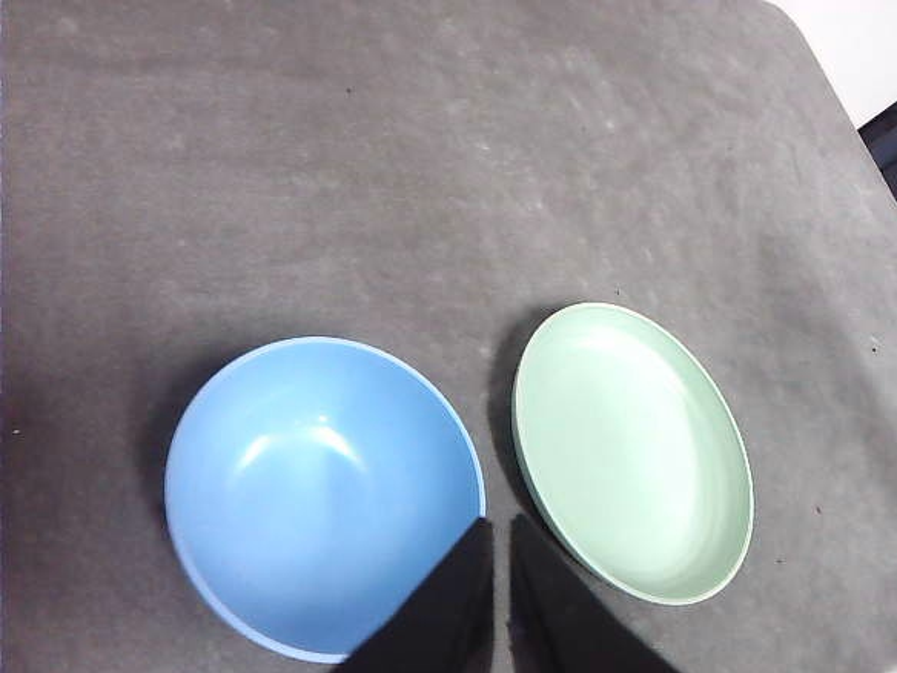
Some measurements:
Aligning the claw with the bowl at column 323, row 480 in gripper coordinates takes 3.5 inches to the left and 3.8 inches down.
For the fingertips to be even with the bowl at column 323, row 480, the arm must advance 7.6 inches.
